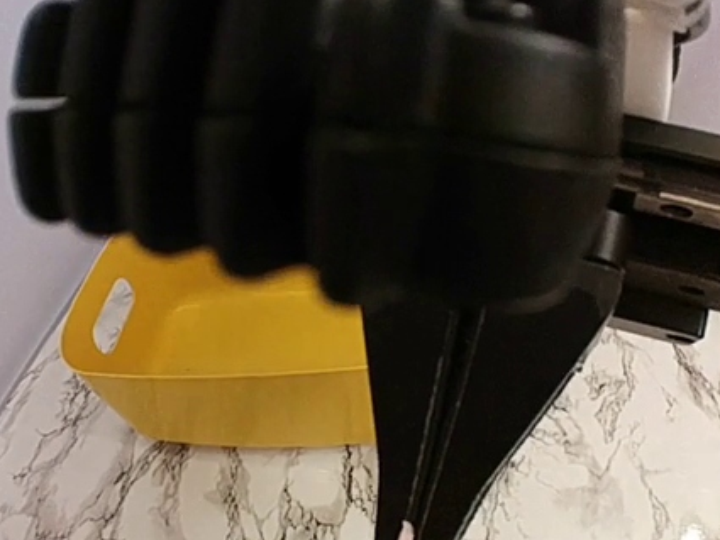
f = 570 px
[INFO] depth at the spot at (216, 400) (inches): 14.9
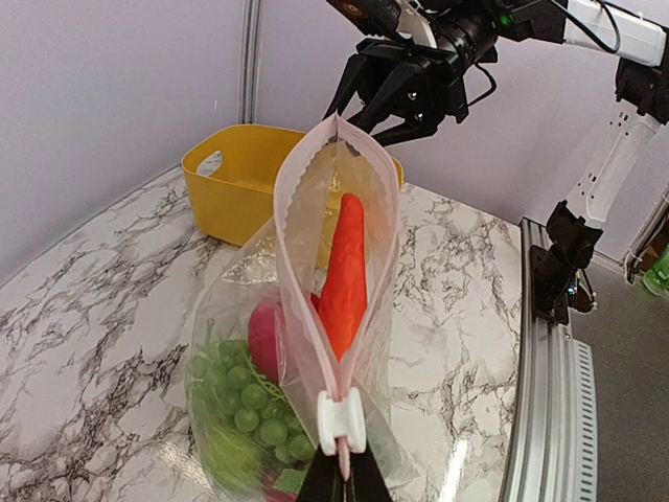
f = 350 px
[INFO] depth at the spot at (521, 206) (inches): 28.6
